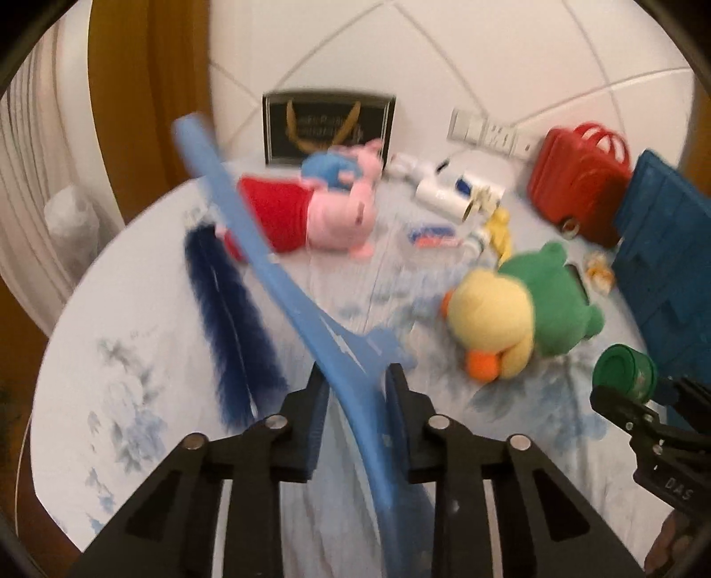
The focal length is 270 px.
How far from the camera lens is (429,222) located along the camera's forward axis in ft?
1.396

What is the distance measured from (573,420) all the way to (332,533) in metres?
0.284

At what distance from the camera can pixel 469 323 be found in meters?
0.224

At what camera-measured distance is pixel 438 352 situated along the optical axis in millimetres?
277

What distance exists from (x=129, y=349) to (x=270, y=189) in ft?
0.847

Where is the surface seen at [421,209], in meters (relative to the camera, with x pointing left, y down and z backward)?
(-0.116, -0.155, -0.443)

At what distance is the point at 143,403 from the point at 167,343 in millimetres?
76

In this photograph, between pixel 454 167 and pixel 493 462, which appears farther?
pixel 454 167

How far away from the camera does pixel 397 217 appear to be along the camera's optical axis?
43.5cm

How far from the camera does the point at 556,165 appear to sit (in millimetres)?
389

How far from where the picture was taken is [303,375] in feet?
0.819

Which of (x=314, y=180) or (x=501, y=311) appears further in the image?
(x=314, y=180)

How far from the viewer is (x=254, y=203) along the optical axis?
11.01 inches

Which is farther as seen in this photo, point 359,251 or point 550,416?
point 359,251

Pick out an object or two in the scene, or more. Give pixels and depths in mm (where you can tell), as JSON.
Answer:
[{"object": "floral tablecloth", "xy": [133, 378], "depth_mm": 220}, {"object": "blue three-armed boomerang", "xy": [284, 284]}, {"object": "dark blue feather duster", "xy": [231, 320], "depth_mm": 276}]

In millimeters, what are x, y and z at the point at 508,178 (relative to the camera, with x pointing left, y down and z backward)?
(-396, -308, -571)

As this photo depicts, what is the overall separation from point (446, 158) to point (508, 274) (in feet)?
1.490

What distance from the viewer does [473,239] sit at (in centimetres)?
36.4
